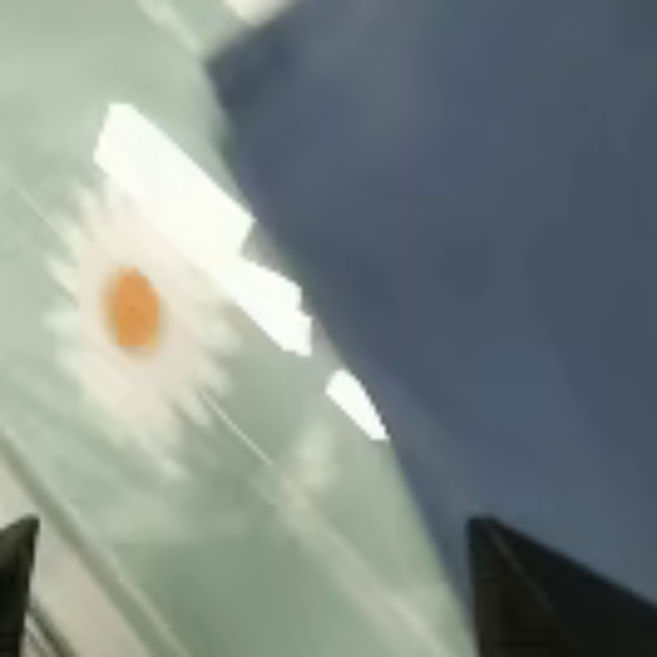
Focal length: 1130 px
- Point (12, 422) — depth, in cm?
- 55.7 cm
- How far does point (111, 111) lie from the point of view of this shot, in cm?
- 45.1 cm
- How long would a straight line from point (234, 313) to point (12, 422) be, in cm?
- 18.5 cm
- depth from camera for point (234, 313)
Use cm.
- 42.9 cm
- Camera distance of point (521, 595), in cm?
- 17.2 cm
